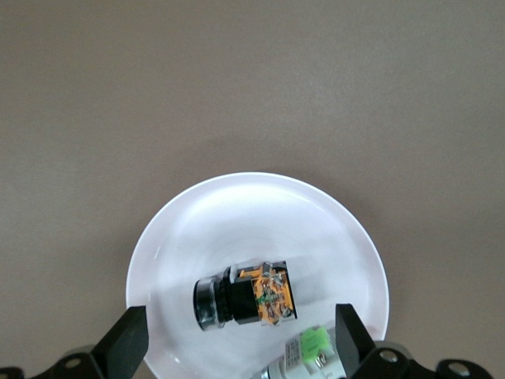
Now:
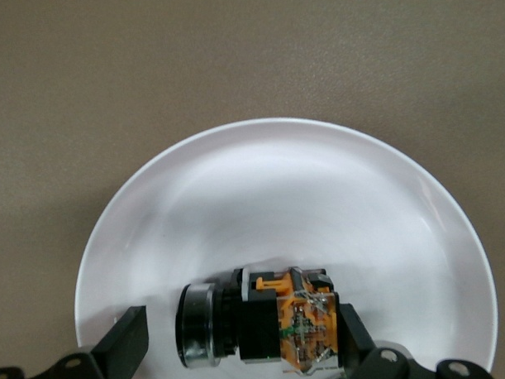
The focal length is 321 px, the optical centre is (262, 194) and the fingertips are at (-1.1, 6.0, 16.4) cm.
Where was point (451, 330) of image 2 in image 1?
[365, 291]
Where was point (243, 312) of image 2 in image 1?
[232, 291]
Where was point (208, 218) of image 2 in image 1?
[207, 234]
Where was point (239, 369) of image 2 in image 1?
[236, 328]
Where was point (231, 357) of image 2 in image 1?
[230, 321]
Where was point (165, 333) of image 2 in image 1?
[187, 309]
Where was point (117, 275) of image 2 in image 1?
[151, 276]
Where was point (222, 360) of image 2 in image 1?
[226, 324]
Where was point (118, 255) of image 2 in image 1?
[151, 262]
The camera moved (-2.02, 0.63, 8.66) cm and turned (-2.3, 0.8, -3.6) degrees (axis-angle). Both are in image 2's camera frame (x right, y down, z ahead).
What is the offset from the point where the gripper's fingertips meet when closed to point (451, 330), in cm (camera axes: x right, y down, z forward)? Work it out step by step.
In image 1: (365, 291)
Lens distortion: small
Corrected for the turn = (365, 291) rotated by (2.3, -0.8, 3.6) degrees = (353, 283)
Shift in x = 353 − 451 = -98 px
Pixels from centre = 353 − 262 = 91 px
Depth = (focal length × move right − pixels from centre × move ahead) ÷ shift = (321 × (-2.02) − 91 × 8.66) ÷ (-98) = (-648.42 − 788.06) ÷ (-98) = -1436.48 ÷ (-98) = 14.7 cm
Right of the camera ≈ 8.8 cm
Down from the camera ≈ 6.3 cm
Offset = (right, down, depth) − fingertips = (8.8, 6.3, 14.7) − (-1.1, 6.0, 16.4) = (9.9, 0.3, -1.7) cm
If I closed now, would that point be between the fingertips? no
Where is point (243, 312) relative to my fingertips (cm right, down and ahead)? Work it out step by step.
In image 1: (232, 291)
Lens distortion: small
Corrected for the turn = (232, 291) rotated by (2.3, -0.8, 3.6) degrees = (222, 275)
Shift in y = 275 − 312 = -37 px
Pixels from centre = 275 − 194 = 81 px
Depth = (focal length × move down − pixels from centre × move ahead) ÷ shift = (321 × 0.63 − 81 × 8.66) ÷ (-37) = (202.23 − 701.46) ÷ (-37) = -499.23 ÷ (-37) = 13.5 cm
Right of the camera = (x − centre x) × depth ÷ focal length = (243 − 262) × 13.5 ÷ 321 = -0.8 cm
Down from the camera = (y − centre y) × depth ÷ focal length = (312 − 194) × 13.5 ÷ 321 = 5.0 cm
Offset = (right, down, depth) − fingertips = (-0.8, 5.0, 13.5) − (-1.1, 6.0, 16.4) = (0.3, -1.0, -2.9) cm
If I closed now, would that point be between the fingertips? maybe
